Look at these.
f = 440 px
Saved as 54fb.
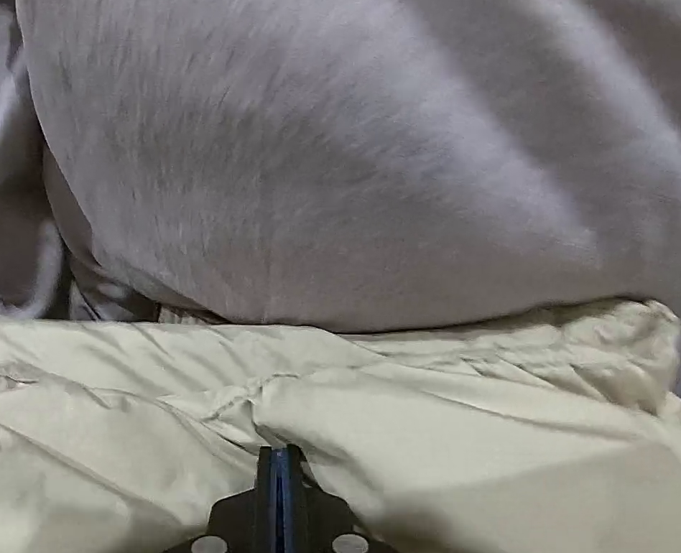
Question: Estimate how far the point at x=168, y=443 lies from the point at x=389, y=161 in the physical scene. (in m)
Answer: 0.108

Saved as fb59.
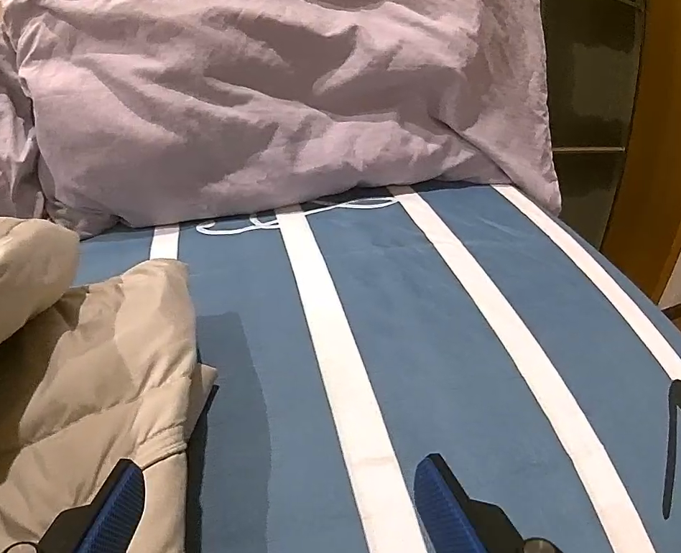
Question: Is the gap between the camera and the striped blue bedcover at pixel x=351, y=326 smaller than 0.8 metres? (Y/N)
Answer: Y

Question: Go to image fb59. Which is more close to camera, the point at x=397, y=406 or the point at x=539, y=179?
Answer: point at x=397, y=406

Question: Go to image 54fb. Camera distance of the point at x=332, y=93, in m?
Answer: 0.124

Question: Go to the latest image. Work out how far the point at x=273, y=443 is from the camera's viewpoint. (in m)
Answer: 0.238

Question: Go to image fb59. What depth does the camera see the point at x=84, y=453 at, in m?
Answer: 0.169

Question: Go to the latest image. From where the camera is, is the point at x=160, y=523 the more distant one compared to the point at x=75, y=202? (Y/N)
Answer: N

